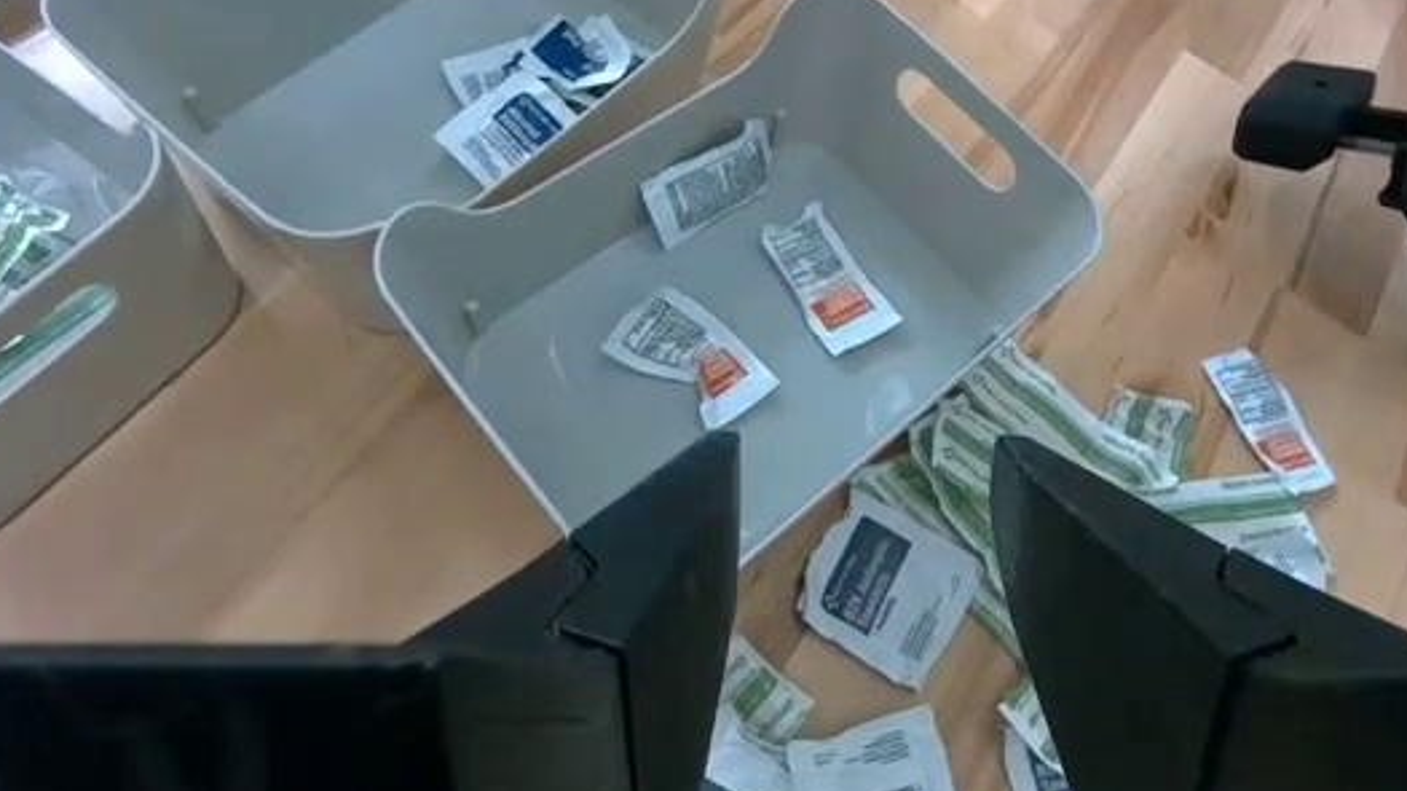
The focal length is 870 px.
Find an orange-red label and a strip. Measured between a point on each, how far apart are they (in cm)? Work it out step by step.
Orange-red label: pixel (842, 307), depth: about 33.5 cm
Strip: pixel (1258, 403), depth: about 34.9 cm
Offset across the image: about 17.4 cm
Depth offset = 34.9 - 33.5 = 1.4 cm
Total distance = sqrt(offset across the image^2 + depth offset^2) = sqrt(17.4^2 + 1.4^2) = 17.5 cm
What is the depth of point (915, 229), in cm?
35.2
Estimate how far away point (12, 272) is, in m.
0.273
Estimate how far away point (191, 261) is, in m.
0.266
